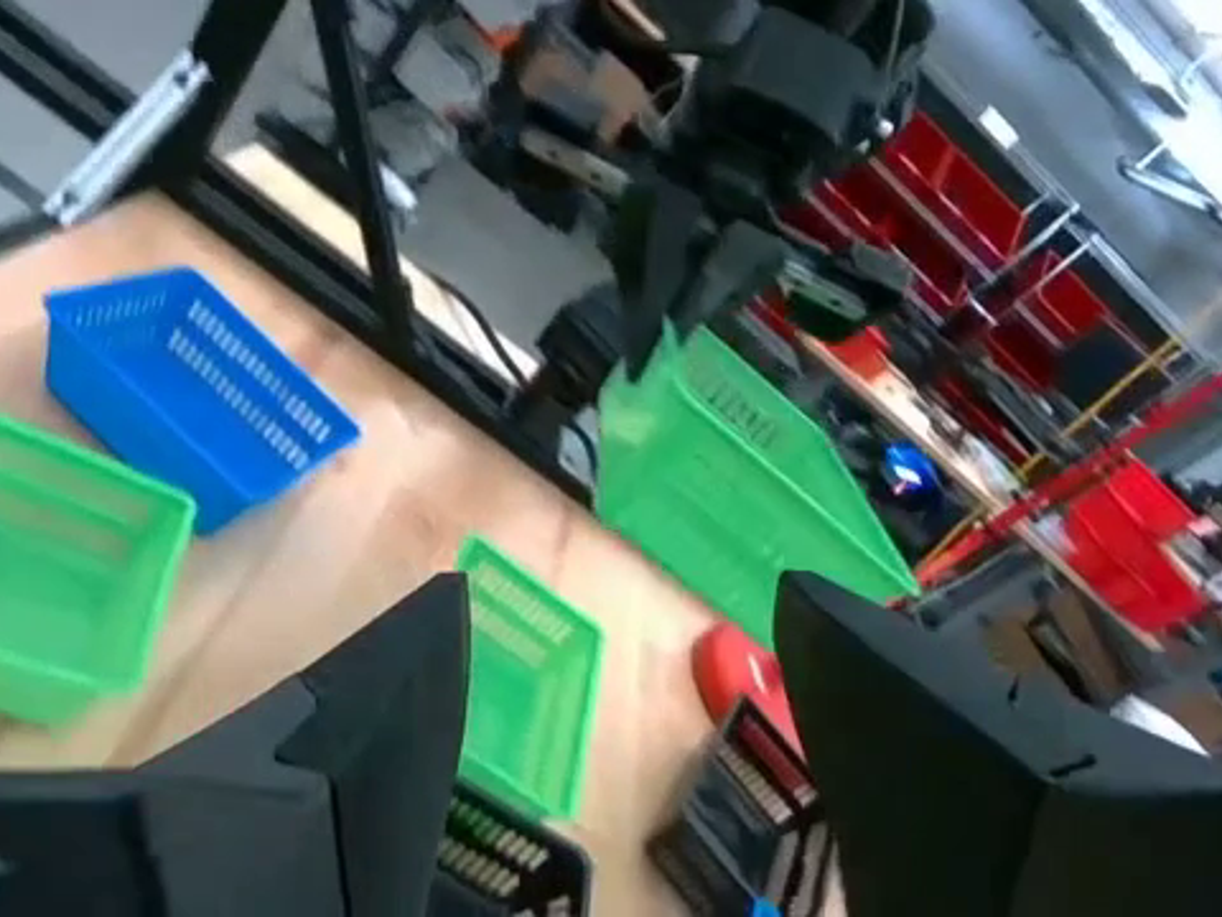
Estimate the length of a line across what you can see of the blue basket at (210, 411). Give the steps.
True size ≈ 15.4 cm
Edges: (85, 289), (283, 487)
Size in pixels = sqrt((283 - 85)^2 + (487 - 289)^2) = 280 px
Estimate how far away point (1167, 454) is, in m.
4.343
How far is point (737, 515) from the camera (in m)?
0.300
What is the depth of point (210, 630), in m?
0.413
